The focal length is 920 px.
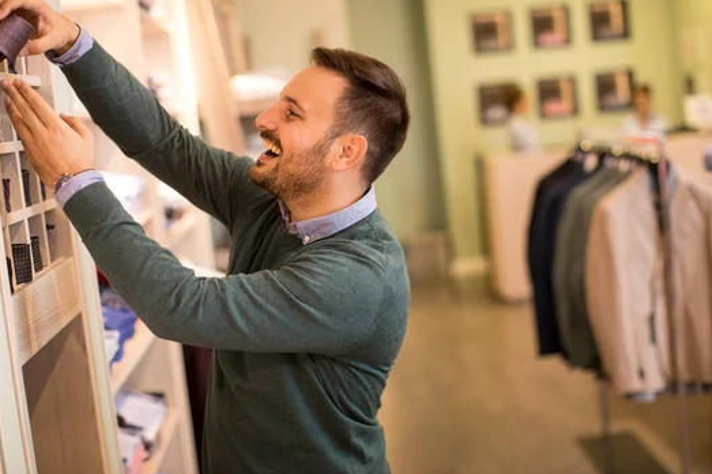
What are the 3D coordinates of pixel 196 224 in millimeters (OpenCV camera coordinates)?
(-580, -47, 3365)

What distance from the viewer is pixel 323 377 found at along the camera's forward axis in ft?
5.40

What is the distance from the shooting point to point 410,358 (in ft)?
18.3

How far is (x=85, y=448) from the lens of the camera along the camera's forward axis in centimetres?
182

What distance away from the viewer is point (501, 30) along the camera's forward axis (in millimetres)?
8301

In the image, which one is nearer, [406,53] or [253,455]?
[253,455]

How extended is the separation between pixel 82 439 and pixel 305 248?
1.99ft

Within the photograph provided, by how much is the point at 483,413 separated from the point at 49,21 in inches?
132

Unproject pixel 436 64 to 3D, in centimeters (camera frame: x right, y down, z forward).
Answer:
(73, -155, 832)

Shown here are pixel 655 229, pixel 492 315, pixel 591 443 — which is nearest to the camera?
pixel 655 229

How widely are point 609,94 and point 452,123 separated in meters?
1.47

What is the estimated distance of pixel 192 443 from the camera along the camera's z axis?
2887 millimetres

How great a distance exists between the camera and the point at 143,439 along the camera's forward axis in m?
2.44

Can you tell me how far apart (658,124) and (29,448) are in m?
6.92

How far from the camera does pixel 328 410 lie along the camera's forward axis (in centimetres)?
165

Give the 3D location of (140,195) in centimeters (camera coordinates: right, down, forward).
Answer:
(-57, -11, 244)

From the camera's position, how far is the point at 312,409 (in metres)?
1.65

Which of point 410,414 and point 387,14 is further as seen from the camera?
point 387,14

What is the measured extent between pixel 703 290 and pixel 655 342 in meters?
0.24

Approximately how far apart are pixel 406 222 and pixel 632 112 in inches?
91.6

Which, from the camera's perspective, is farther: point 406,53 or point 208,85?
point 406,53

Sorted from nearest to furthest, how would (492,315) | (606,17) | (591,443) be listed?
(591,443)
(492,315)
(606,17)

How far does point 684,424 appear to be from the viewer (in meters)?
3.21
